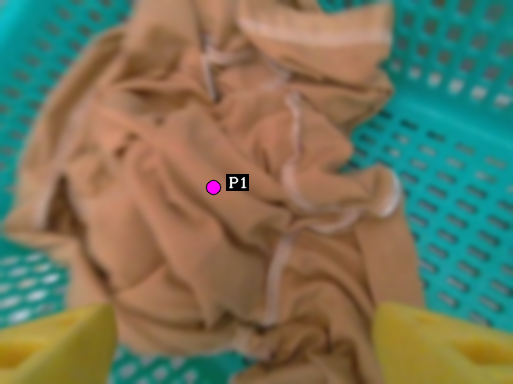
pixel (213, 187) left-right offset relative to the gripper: 0.013 meters to the left
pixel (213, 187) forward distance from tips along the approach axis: 0.065 meters
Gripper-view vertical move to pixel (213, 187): up
